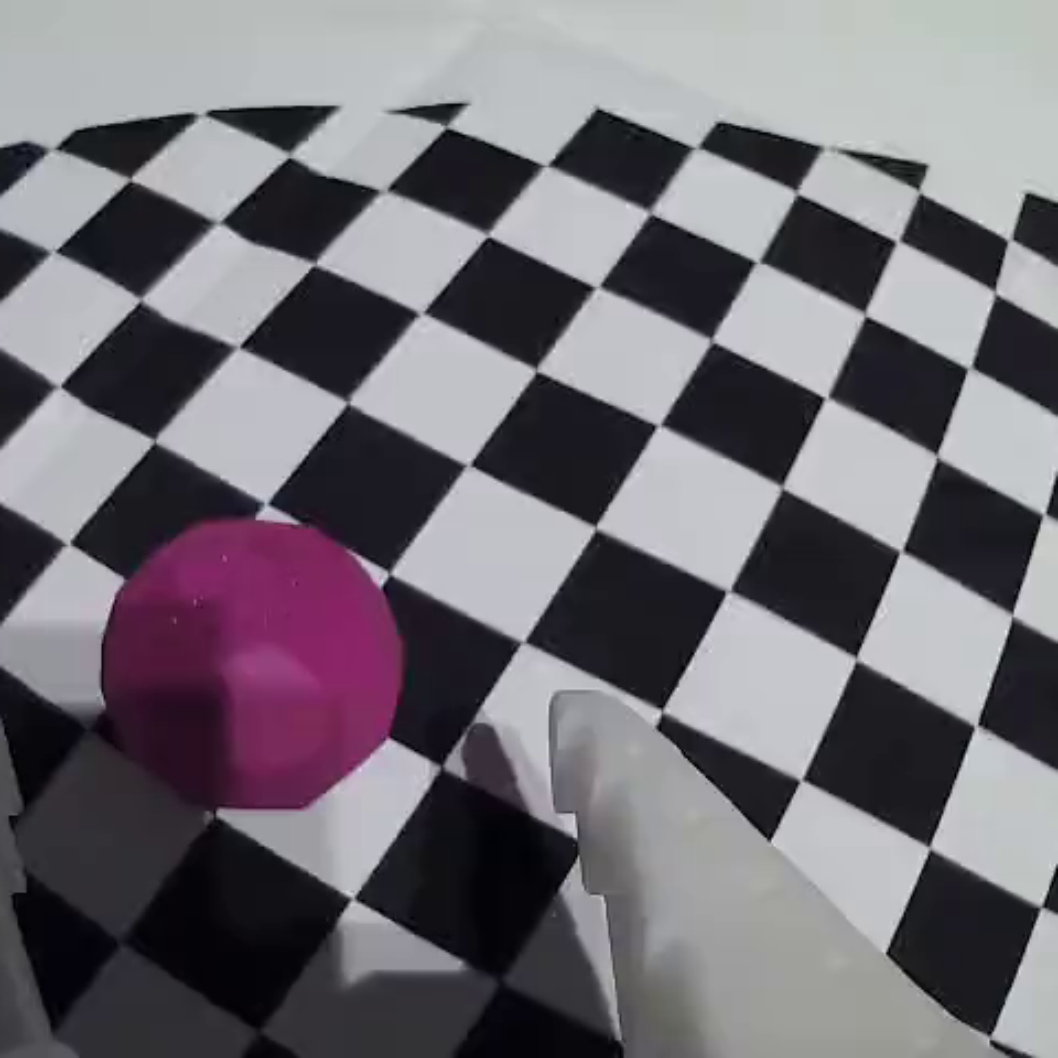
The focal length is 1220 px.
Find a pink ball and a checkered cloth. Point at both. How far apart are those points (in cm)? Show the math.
Pink ball: at (252, 649), depth ≈ 12.1 cm
Checkered cloth: at (677, 419), depth ≈ 17.4 cm
Offset in the image plane ≈ 6.0 cm
Depth offset = 17.4 - 12.1 = 5.3 cm
Distance = sqrt(offset in the image plane^2 + depth offset^2) = sqrt(6.0^2 + 5.3^2) = 8.0 cm
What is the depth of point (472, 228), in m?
0.194
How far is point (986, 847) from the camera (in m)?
0.139
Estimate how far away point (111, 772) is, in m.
0.145
